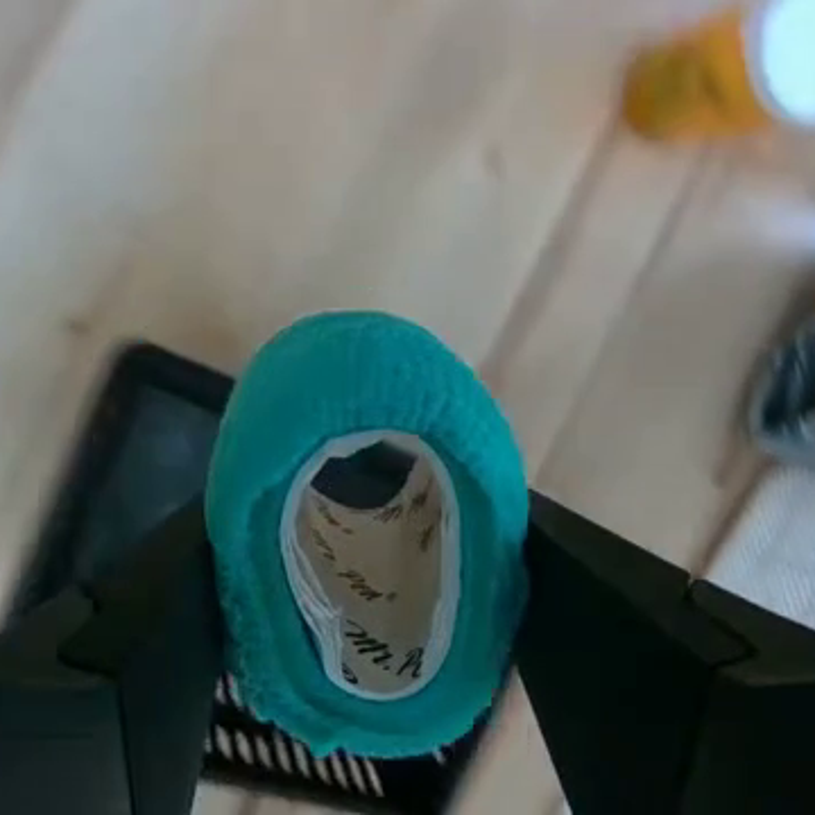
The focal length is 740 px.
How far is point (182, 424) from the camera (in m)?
0.25
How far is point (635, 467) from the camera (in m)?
0.30
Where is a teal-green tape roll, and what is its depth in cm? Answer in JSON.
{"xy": [379, 589], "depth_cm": 11.0}
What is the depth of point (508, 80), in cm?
26.1
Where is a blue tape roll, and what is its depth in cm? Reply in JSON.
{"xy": [352, 374], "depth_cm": 9.1}
